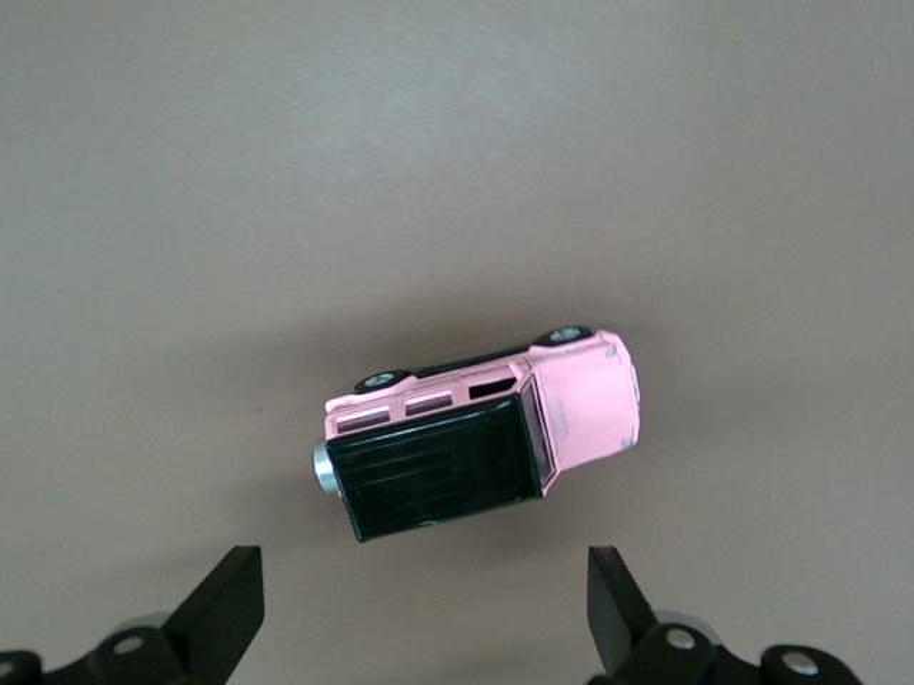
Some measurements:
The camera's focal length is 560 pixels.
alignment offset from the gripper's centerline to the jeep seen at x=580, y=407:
5.6 cm right and 3.5 cm up.
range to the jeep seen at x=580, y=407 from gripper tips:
8.6 cm.
